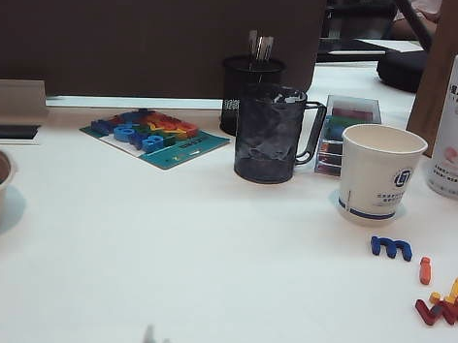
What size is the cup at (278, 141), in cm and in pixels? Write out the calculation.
Actual size ≈ 11.8 cm
Opposite edges: (274, 182), (285, 87)
Size in the image = √((285 - 274)² + (182 - 87)²) = 96 px
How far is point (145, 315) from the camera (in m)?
0.320
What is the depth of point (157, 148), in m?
0.579
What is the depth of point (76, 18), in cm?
64.2
